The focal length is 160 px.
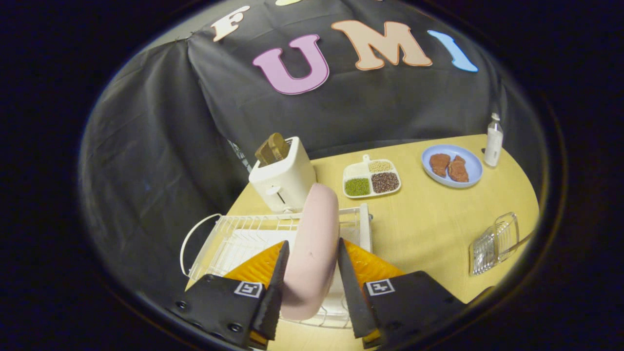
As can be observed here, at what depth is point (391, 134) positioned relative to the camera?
24.82 inches

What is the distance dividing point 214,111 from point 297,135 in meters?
0.497

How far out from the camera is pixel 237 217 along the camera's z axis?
39.0cm

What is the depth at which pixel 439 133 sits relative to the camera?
0.536m

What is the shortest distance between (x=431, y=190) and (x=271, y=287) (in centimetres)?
42.8

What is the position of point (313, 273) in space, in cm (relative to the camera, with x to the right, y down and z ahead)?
(-0.1, 6.9, 8.8)

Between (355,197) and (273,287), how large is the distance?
1.186ft

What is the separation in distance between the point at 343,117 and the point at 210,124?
0.692m

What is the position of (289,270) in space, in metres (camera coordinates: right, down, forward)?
(-0.017, 0.068, 0.090)

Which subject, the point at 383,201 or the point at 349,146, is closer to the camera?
the point at 383,201

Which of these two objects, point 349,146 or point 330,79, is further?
point 349,146

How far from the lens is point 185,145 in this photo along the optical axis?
555 millimetres

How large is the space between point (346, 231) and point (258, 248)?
229mm

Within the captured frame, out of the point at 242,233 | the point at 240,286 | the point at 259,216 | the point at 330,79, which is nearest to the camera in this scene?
the point at 240,286

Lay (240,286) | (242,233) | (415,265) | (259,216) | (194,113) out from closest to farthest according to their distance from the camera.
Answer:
(240,286), (415,265), (259,216), (242,233), (194,113)

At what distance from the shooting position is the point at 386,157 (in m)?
0.516

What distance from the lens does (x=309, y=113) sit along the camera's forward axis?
63.7cm

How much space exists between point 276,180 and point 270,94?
52.0 centimetres

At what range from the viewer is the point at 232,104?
623mm

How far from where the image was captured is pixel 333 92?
55.0 centimetres

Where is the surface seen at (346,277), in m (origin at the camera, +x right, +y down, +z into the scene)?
(0.021, 0.073, 0.088)

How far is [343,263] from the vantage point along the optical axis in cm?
10.3

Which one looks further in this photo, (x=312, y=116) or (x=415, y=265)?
(x=312, y=116)
